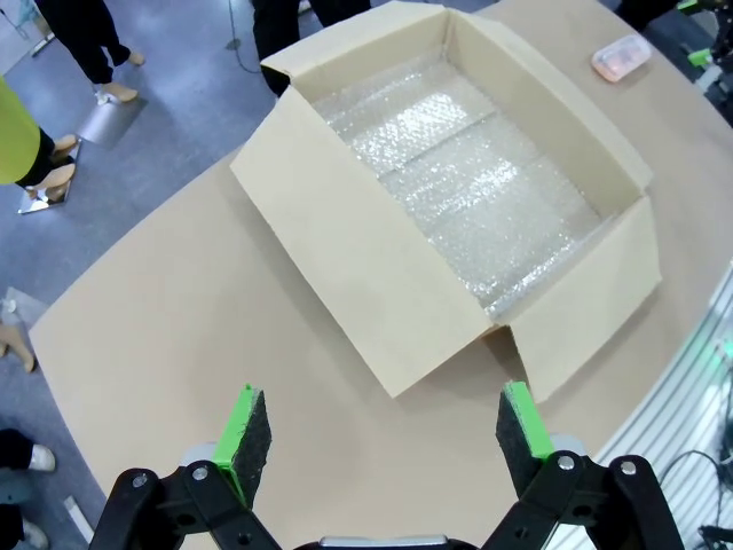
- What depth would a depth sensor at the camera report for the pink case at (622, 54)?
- 57.1 cm
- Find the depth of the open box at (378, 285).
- 40.4 cm
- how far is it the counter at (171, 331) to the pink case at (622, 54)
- 85.0 cm
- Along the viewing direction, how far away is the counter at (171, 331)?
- 45.7 cm
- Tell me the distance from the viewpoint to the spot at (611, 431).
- 42.2 cm
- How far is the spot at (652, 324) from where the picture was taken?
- 45.6 cm
